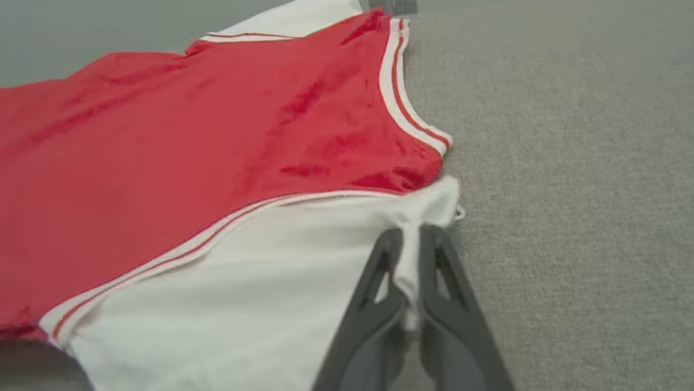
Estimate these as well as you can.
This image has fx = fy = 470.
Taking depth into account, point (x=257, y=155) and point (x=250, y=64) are 12.3 cm apart.
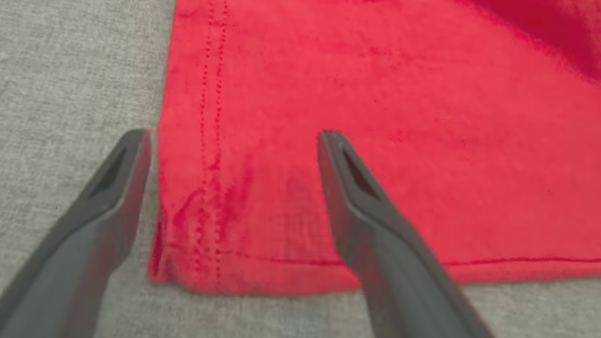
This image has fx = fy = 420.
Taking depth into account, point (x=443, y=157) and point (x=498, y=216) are 2.3 cm apart.
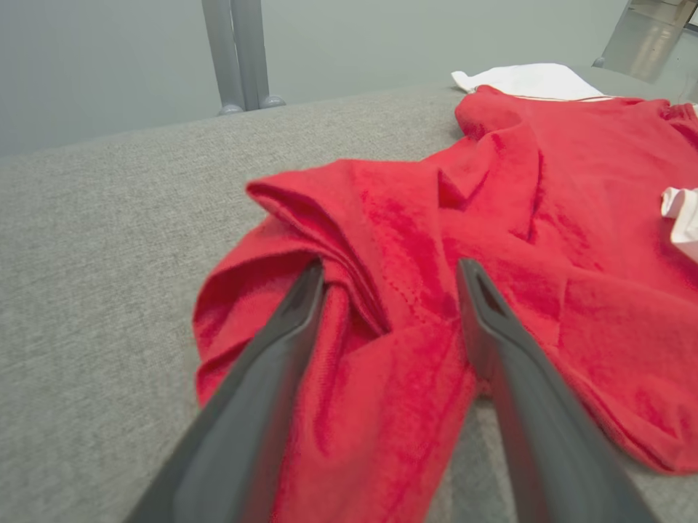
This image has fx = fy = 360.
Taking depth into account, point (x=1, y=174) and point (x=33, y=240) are 7.0 cm apart.
